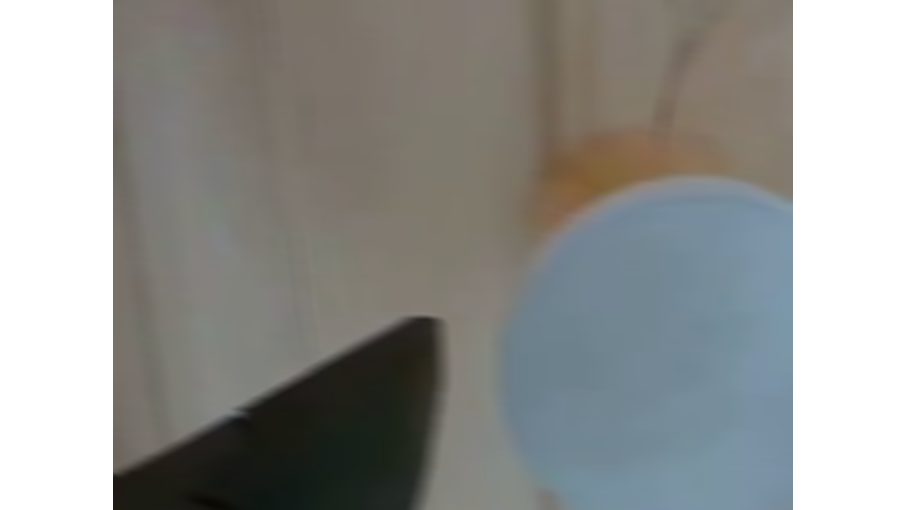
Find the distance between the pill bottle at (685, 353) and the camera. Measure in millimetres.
The pill bottle at (685, 353) sits about 89 millimeters away.

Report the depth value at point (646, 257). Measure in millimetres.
Maybe 87 millimeters.

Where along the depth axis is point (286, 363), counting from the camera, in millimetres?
The depth is 170 millimeters.

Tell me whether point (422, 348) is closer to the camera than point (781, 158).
Yep.

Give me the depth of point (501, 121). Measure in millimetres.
Its depth is about 151 millimeters.

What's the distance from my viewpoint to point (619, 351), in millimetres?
Somewhere near 90 millimeters.

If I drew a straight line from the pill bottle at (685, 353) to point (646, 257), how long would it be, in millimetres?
Close to 12 millimeters.

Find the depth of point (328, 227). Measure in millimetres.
The depth is 161 millimeters.

